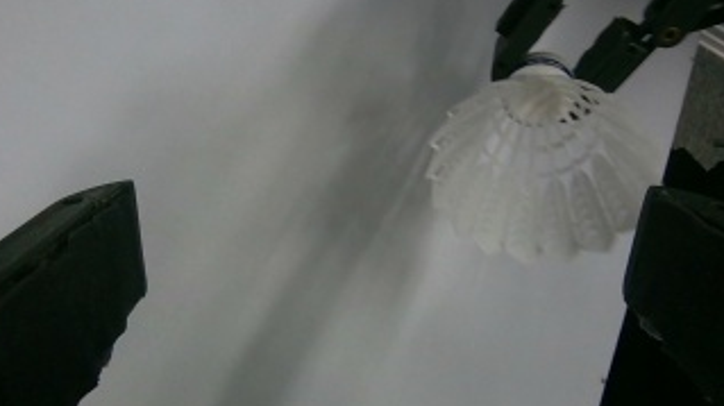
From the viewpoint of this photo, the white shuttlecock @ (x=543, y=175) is 167 millimeters away.
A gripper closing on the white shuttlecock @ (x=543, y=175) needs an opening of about 65 millimeters.
